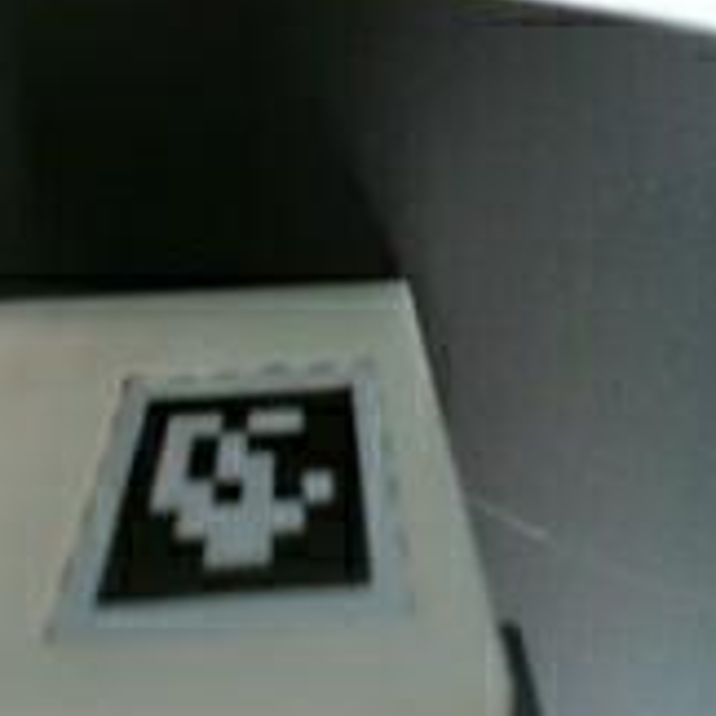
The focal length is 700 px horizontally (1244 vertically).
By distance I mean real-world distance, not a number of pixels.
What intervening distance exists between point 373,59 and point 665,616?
59mm

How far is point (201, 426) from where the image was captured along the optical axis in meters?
0.069

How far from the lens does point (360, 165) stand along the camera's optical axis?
82mm

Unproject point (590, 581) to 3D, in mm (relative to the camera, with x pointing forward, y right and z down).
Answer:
(97, 31, 17)

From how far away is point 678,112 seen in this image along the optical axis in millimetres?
84

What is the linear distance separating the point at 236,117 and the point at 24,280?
0.028 metres

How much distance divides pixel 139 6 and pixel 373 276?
0.032 metres

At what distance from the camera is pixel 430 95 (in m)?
0.081

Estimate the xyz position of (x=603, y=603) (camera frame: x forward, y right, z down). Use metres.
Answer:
(0.098, 0.033, 0.019)

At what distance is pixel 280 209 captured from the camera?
0.082 metres

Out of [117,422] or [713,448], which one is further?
[713,448]

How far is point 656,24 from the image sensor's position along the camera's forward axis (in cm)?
8.2

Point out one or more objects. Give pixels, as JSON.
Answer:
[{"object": "tray", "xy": [81, 479]}]

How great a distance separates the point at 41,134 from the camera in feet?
0.256

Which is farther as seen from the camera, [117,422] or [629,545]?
[629,545]

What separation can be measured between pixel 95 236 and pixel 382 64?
3.6 cm

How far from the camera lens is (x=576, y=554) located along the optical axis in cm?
9.6
